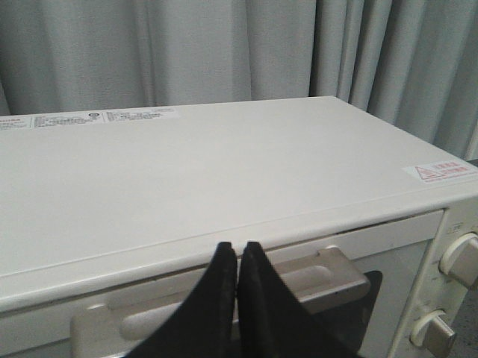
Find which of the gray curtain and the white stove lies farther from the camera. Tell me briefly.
The gray curtain is further away.
